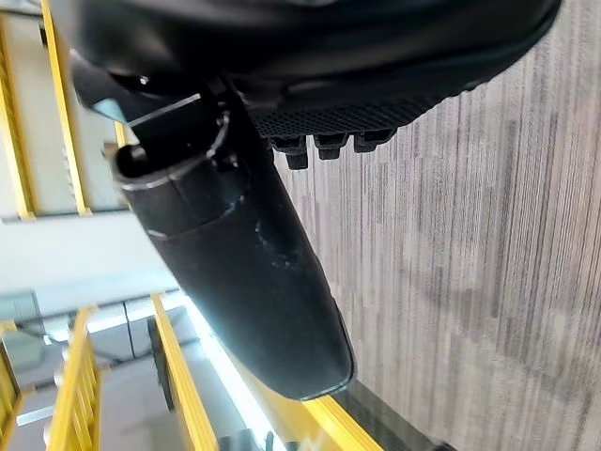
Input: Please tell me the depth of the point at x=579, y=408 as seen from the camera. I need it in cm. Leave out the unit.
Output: 51.1
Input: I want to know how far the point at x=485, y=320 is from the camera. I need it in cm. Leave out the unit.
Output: 64.5
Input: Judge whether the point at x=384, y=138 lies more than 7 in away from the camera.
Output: no
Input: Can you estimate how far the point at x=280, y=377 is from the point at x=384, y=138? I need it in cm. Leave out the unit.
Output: 10.1
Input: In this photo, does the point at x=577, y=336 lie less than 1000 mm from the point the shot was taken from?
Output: yes
